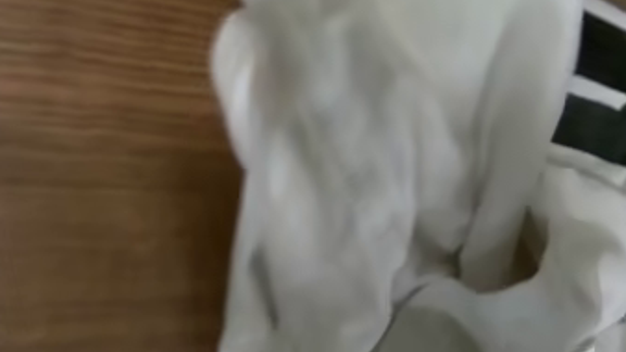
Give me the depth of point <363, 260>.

190 millimeters

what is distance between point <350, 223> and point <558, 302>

81 millimeters

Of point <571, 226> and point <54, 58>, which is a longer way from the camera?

point <571, 226>

